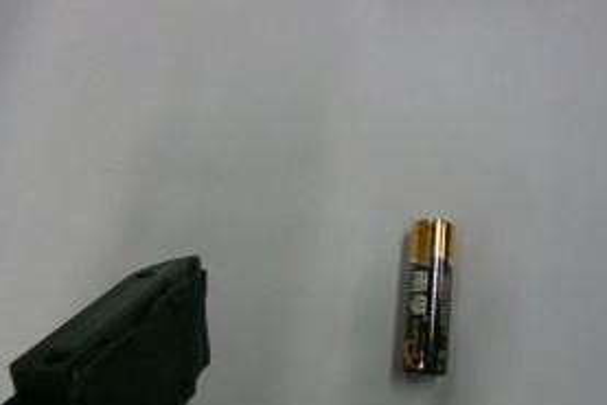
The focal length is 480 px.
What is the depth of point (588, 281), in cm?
16.4
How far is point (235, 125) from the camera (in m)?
0.172
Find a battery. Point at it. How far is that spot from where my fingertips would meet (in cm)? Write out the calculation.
Where the fingertips would meet: pixel (417, 294), depth ≈ 11.4 cm
Battery: pixel (432, 230), depth ≈ 15.4 cm
Ahead = object depth - fingertip depth = 15.4 - 11.4 = 4.0 cm
Right of the fingertips ≈ 0.8 cm
Down from the fingertips ≈ -1.8 cm
Distance = √(ahead² + right² + down²) = √(4.0² + 0.8² + (-1.8)²) = 4.5 cm
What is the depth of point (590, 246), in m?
0.167
